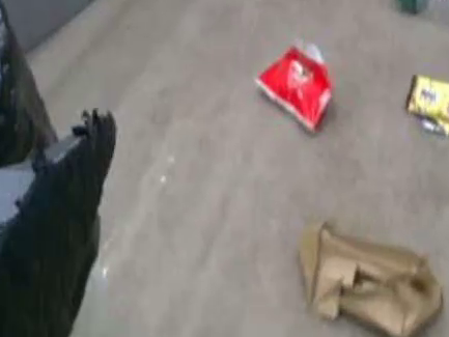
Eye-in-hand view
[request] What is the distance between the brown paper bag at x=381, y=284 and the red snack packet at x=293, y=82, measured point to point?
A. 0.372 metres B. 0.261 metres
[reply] A. 0.372 metres
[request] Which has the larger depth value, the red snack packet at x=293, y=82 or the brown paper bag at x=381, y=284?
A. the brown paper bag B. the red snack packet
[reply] B. the red snack packet
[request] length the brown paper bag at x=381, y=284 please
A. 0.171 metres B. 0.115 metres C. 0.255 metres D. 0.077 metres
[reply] A. 0.171 metres
